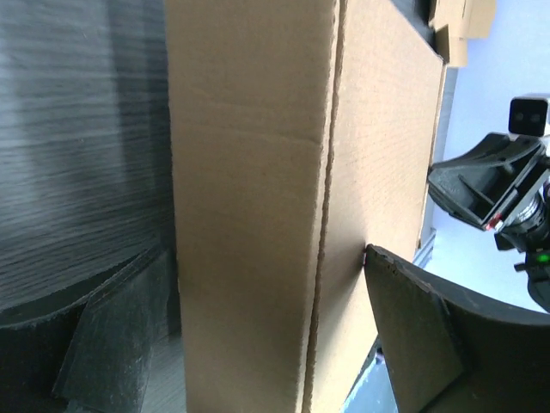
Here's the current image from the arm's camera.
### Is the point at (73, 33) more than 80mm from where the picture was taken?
yes

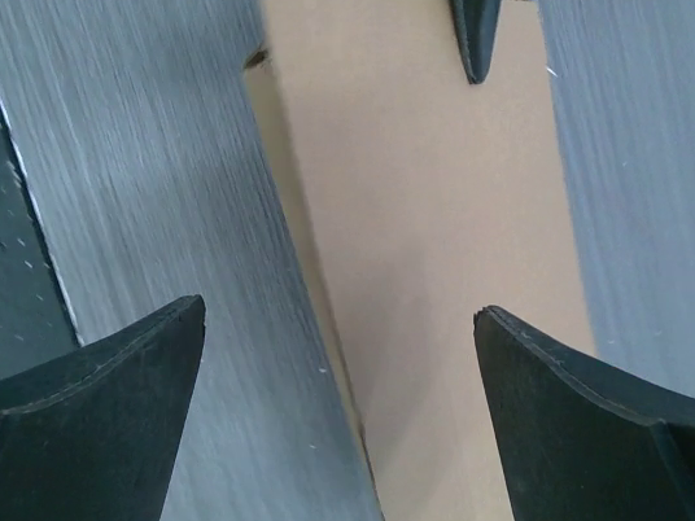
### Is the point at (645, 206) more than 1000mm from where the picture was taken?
no

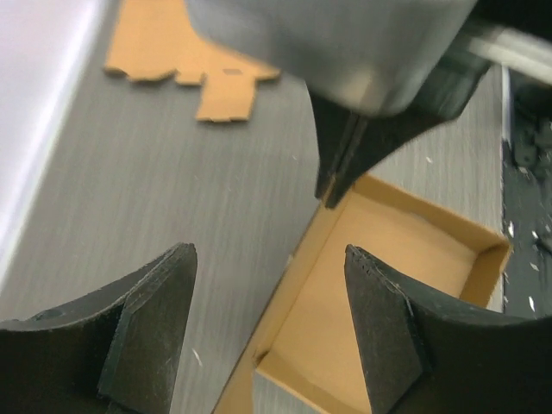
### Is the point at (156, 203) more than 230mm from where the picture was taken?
yes

